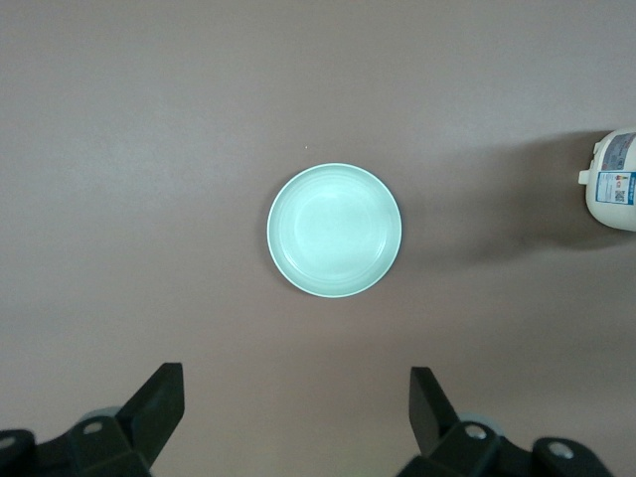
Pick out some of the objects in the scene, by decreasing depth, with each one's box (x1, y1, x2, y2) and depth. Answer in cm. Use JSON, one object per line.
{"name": "mint green plate", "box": [267, 163, 401, 298], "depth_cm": 54.5}
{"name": "white plastic bottle", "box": [578, 127, 636, 232], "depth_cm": 48.3}

